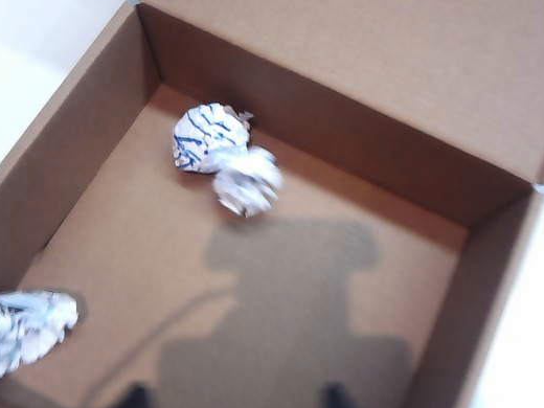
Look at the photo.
Please compute the straight-line distance between point column 372, row 193 and point column 415, row 109. In centimetres, please. Leave out the unit.
6.3
Can you tell how far point column 146, row 4 is from the camera? In centimetres, please. Leave out the unit.
22.0
Could you estimate how far point column 372, row 193 is from the camera? In centimetres, please. Leave out the unit.
26.0
Estimate the distance from the camera to point column 321, row 9. In centimetres, please. Leave out the unit.
21.9
